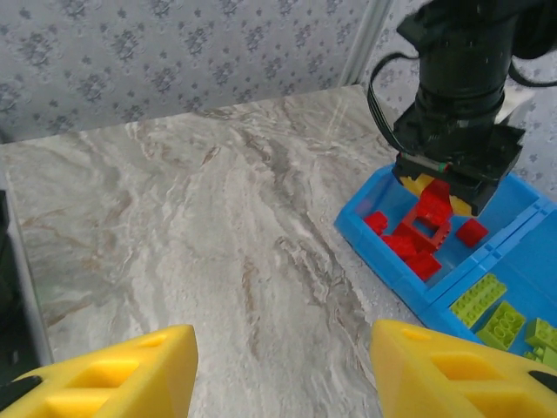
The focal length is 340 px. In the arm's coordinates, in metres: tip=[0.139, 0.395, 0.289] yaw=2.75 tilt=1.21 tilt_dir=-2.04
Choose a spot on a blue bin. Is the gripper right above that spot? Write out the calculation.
Blue bin: at (528, 221)
Spot straight below the gripper: below the image
Offset right in the image ≈ 0.341 m
Offset up in the image ≈ 0.231 m
Image right, in the arm's axes = (cos(yaw), sin(yaw)) = (cos(2.75), sin(2.75)) = (-0.924, 0.382)
Image up, in the arm's axes = (-sin(yaw), cos(yaw)) = (-0.382, -0.924)
Move = offset right × image right + offset up × image up = 0.341 × (-0.924, 0.382) + 0.231 × (-0.382, -0.924) = (-0.403, -0.083) m
Target = tip + move = (0.139, 0.395) + (-0.403, -0.083) = (-0.264, 0.312) m
Distance to move = √((-0.403)² + (-0.083)²) = 0.411 m
Lined up (within 0.02 m)? 0.411 ≥ 0.02, so no
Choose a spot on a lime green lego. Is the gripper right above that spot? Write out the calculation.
Lime green lego: at (506, 322)
Spot straight below the gripper: below the image
Offset right in the image ≈ 0.330 m
Offset up in the image ≈ 0.143 m
Image right, in the arm's axes = (cos(yaw), sin(yaw)) = (cos(2.75), sin(2.75)) = (-0.924, 0.382)
Image up, in the arm's axes = (-sin(yaw), cos(yaw)) = (-0.382, -0.924)
Move = offset right × image right + offset up × image up = 0.330 × (-0.924, 0.382) + 0.143 × (-0.382, -0.924) = (-0.360, -0.006) m
Target = tip + move = (0.139, 0.395) + (-0.360, -0.006) = (-0.221, 0.389) m
Distance to move = √((-0.360)² + (-0.006)²) = 0.360 m
Lined up (within 0.02 m)? 0.360 ≥ 0.02, so no
